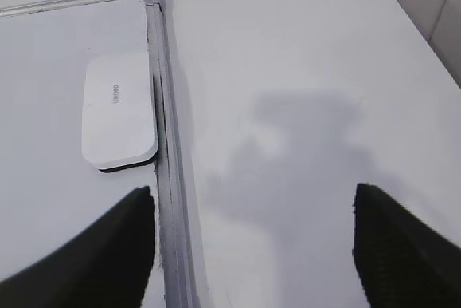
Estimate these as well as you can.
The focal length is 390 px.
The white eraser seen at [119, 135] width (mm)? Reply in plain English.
62 mm, roughly.
